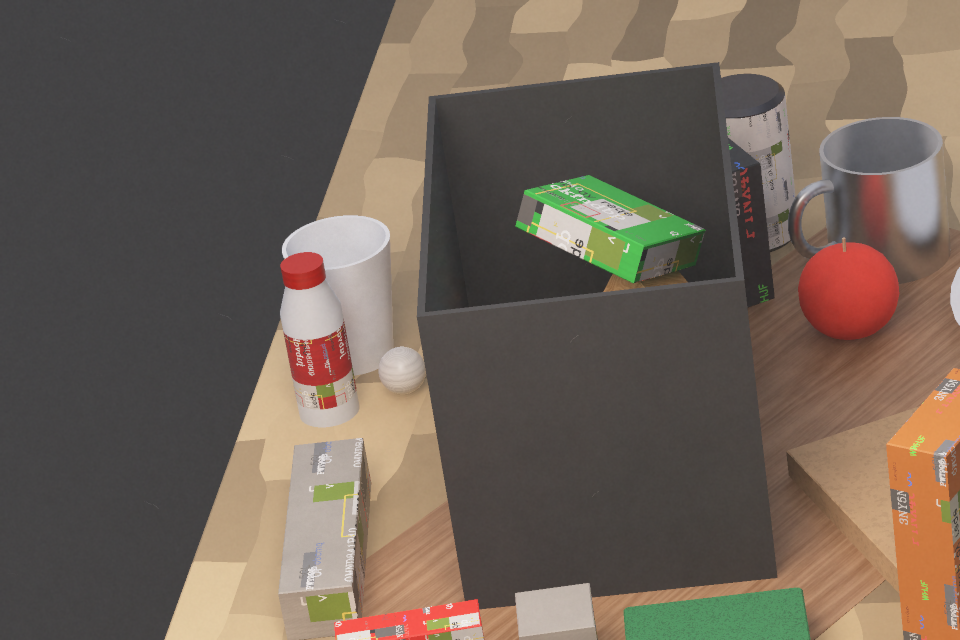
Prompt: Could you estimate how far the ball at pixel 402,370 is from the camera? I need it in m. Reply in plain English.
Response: The distance between the lens and the ball at pixel 402,370 is 2.37 m.

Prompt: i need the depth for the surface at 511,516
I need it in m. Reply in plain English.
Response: From the lens, the surface at 511,516 is about 2.11 m away.

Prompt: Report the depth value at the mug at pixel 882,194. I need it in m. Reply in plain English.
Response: The camera sees the mug at pixel 882,194 at a depth of 2.39 m.

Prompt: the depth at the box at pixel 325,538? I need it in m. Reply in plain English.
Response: The depth at the box at pixel 325,538 is 2.17 m.

